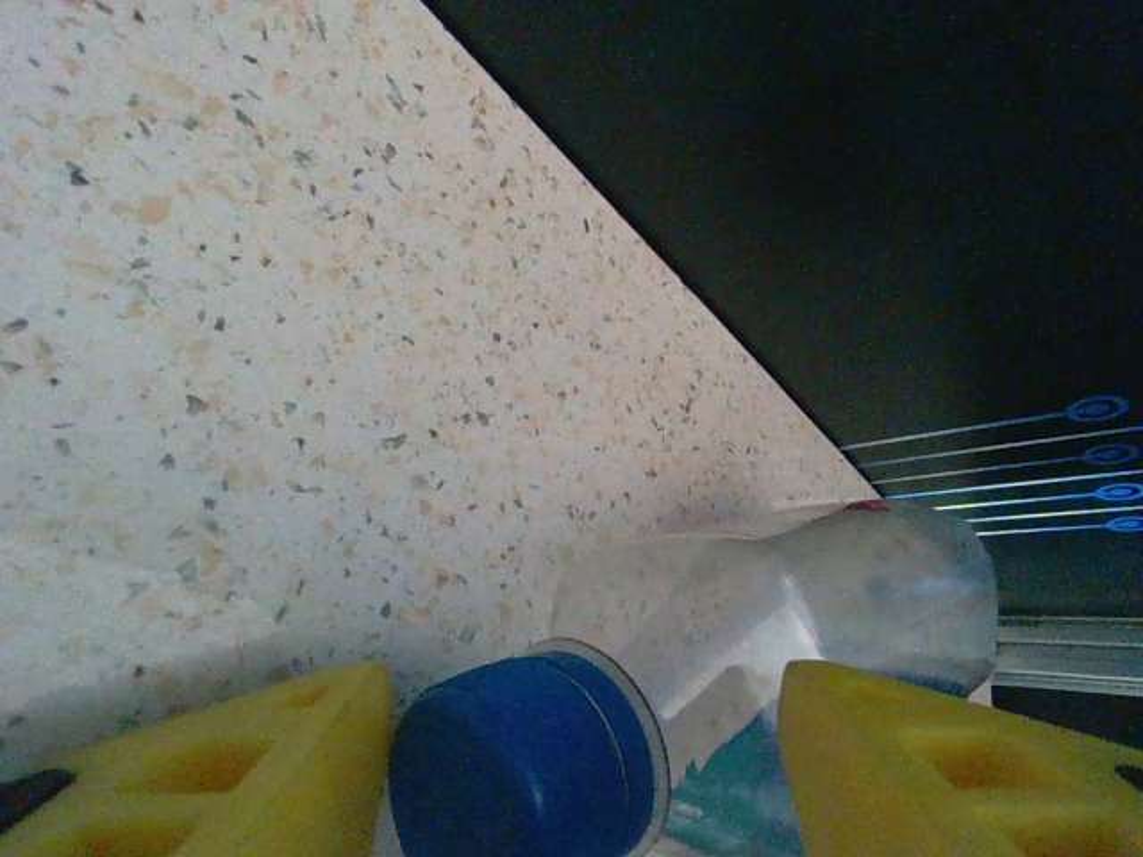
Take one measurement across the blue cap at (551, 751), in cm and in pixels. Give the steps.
Physical size ≈ 3.5 cm
Edge pixels: (392, 751), (663, 751)
Size in pixels = 663 - 392 = 271 px
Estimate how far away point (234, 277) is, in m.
0.10
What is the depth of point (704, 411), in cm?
20.0
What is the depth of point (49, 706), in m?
0.08
